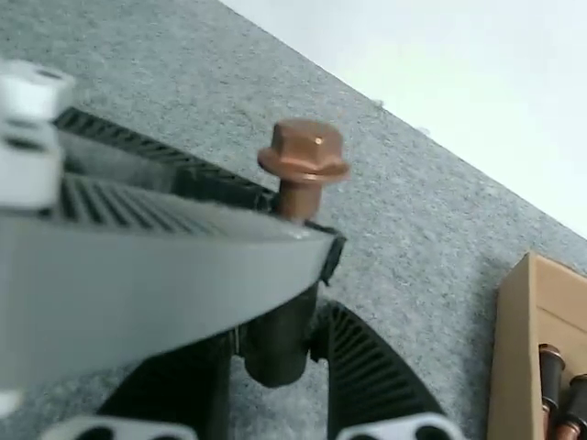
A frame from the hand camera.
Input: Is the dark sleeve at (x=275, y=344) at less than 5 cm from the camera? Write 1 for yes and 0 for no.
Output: 0
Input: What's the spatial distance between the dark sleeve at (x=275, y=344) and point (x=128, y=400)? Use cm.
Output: roughly 4 cm
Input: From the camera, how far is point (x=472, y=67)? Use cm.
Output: Approximately 42 cm.
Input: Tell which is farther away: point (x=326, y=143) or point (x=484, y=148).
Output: Point (x=484, y=148) is further.
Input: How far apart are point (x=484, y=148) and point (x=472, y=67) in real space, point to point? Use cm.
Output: That's roughly 8 cm.
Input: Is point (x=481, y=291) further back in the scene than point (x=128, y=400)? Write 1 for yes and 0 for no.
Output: 1
